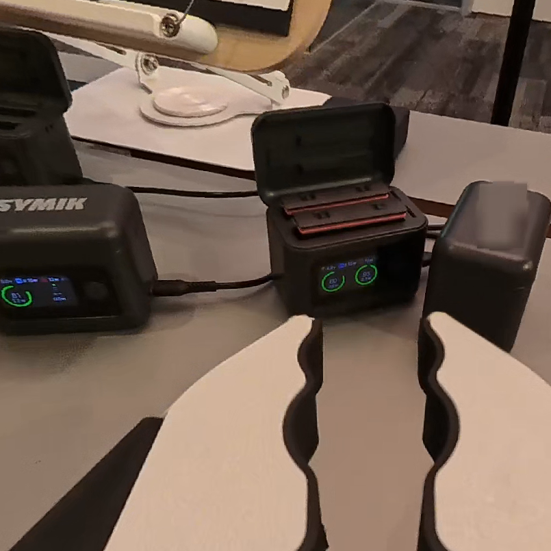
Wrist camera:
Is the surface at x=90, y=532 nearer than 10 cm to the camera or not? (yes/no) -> yes
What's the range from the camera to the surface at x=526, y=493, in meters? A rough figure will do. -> From the lens, the surface at x=526, y=493 is about 0.07 m away.
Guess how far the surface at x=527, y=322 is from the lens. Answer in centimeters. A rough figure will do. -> Measured from the camera, the surface at x=527, y=322 is 28 cm away.
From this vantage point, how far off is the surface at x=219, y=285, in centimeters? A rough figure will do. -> The camera sees the surface at x=219, y=285 at a depth of 31 cm.
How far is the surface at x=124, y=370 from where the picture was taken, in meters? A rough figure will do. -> In this image, the depth of the surface at x=124, y=370 is roughly 0.27 m.
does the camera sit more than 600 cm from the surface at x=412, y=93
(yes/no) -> no
